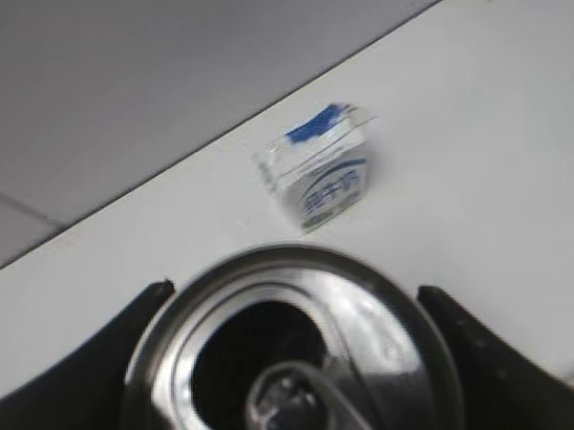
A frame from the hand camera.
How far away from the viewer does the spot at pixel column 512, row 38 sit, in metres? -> 0.432 metres
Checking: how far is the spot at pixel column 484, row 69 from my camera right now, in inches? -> 16.7 inches
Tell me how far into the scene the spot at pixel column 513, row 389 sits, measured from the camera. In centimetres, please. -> 7.7 centimetres
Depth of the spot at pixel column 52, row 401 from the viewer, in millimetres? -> 75 millimetres
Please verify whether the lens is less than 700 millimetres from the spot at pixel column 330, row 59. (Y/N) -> Y
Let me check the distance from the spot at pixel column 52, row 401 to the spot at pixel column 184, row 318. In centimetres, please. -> 2.2 centimetres
